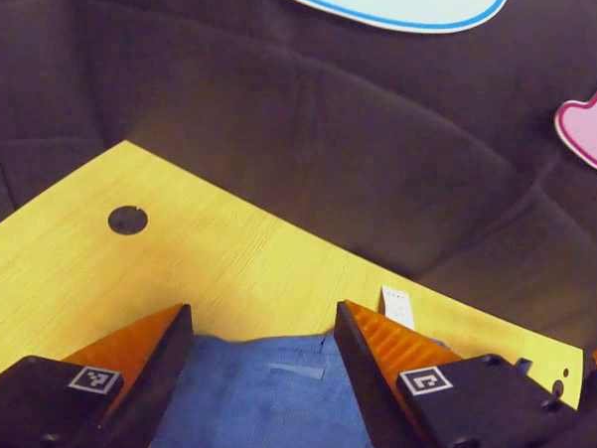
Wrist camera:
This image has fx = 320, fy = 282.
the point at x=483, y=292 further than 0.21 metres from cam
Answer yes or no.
yes
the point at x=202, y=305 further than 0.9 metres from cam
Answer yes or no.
no
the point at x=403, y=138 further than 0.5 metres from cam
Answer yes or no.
no
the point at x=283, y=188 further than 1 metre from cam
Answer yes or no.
no
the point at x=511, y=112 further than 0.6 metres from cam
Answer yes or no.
no
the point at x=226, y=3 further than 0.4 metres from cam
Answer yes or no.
no
